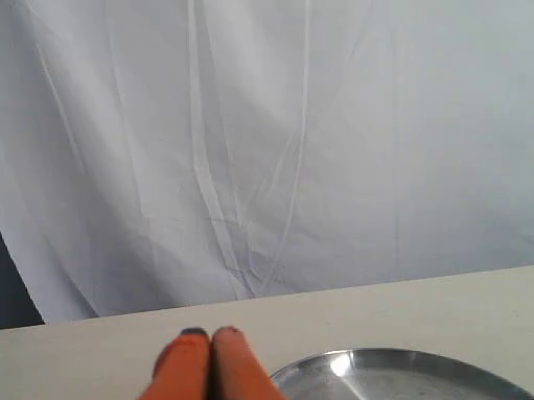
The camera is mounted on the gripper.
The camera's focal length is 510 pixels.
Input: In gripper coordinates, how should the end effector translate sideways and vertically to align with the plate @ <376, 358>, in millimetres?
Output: right: 168 / down: 235
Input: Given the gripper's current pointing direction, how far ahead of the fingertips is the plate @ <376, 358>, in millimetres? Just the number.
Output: 341
